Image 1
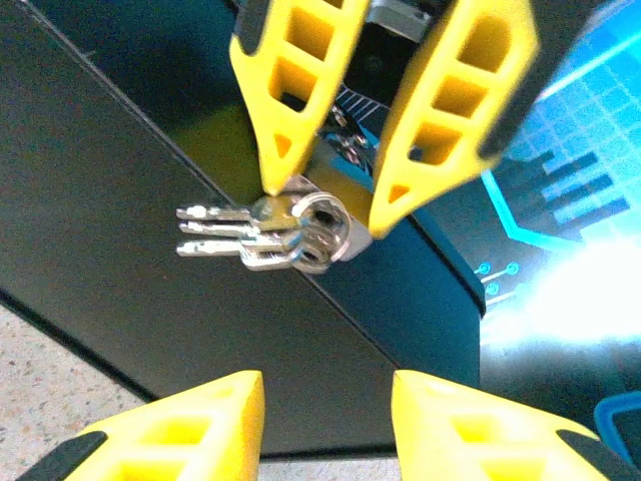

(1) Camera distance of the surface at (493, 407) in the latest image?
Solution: I'd say 2.8 in.
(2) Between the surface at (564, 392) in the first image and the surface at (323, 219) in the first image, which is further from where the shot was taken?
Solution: The surface at (564, 392) in the first image, I'd say.
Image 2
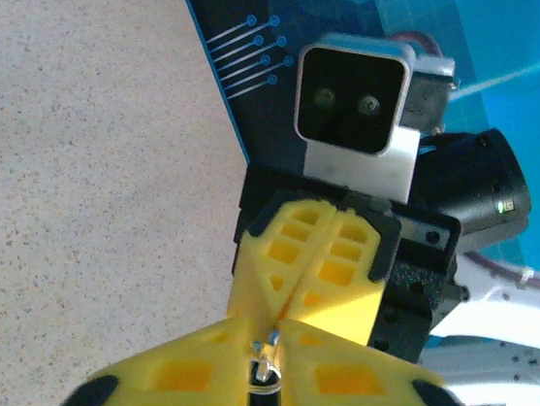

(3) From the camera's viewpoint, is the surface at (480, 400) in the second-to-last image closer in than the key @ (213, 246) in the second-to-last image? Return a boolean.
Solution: True
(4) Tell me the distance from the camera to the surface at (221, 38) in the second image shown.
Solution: Maybe 27.1 in.
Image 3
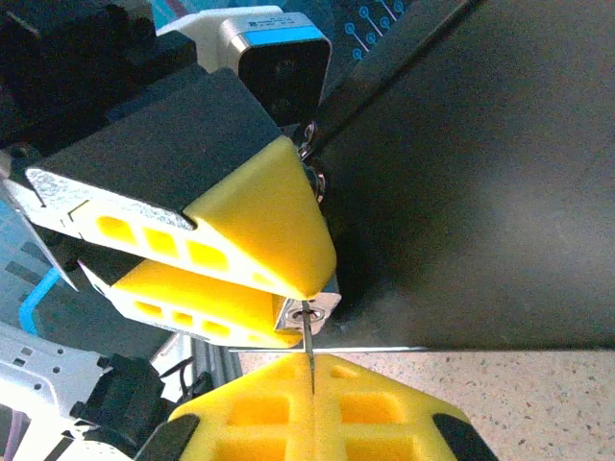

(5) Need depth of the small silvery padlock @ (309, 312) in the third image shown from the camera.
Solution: Its depth is about 4.1 in.
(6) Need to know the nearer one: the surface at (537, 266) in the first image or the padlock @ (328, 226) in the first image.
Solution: The padlock @ (328, 226) in the first image, it seems.
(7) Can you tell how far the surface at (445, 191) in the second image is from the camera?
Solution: I'd say 8.6 in.
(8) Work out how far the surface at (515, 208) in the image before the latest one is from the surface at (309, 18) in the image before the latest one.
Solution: I'd say 21.2 in.
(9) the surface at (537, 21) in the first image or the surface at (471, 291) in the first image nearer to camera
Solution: The nearer one is the surface at (537, 21) in the first image.
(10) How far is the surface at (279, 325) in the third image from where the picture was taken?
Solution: It's roughly 4.4 in from the lens.
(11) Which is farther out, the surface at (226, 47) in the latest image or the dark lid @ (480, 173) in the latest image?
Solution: Farther: the surface at (226, 47) in the latest image
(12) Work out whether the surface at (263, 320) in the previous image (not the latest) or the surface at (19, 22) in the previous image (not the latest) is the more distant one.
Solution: The surface at (19, 22) in the previous image (not the latest), I'd say.
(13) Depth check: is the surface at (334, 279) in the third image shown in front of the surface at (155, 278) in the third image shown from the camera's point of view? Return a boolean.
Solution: True
